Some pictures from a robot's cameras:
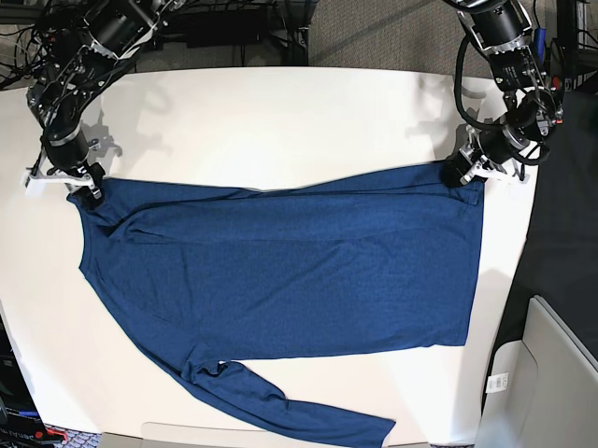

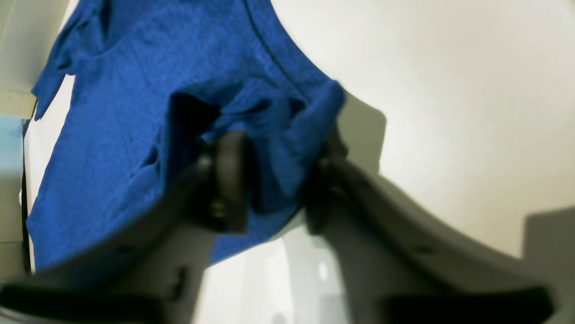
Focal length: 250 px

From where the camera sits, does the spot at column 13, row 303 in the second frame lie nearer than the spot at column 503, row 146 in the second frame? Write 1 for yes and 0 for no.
1
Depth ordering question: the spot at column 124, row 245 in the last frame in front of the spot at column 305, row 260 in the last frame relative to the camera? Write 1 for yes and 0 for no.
1
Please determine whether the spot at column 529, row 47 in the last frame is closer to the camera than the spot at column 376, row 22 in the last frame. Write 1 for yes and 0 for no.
1
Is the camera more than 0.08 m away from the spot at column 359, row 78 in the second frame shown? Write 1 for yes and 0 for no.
1
